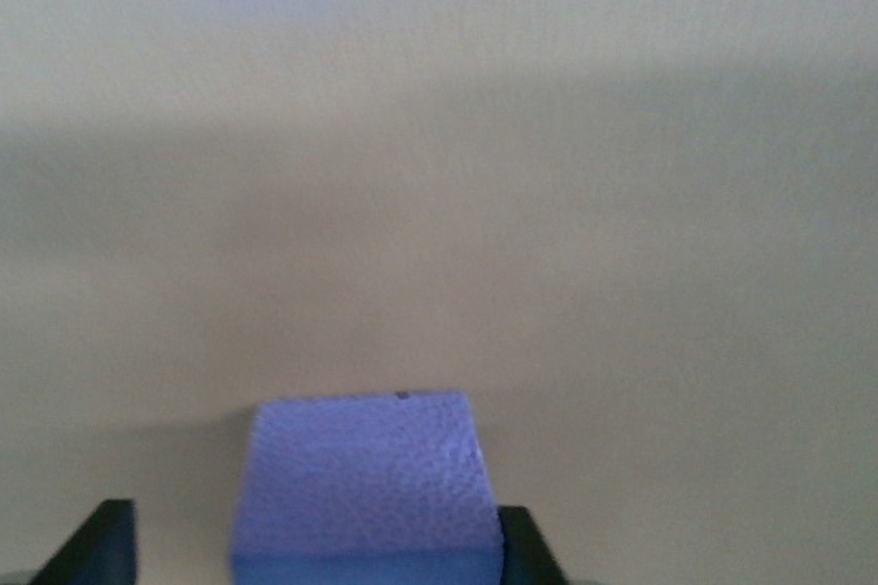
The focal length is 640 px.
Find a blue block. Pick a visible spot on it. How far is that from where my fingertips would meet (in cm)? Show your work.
Where the fingertips would meet: at (316, 541), depth ≈ 16.4 cm
Blue block: at (368, 555), depth ≈ 13.2 cm
Forward = object depth − fingertip depth = 13.2 − 16.4 = -3.2 cm
Right of the fingertips ≈ 1.3 cm
Down from the fingertips ≈ -0.9 cm
Straight-line distance = √(forward² + right² + down²) = √((-3.2)² + 1.3² + (-0.9)²) = 3.6 cm
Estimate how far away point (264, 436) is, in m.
0.166
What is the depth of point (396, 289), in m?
0.168
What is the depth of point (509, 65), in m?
0.146
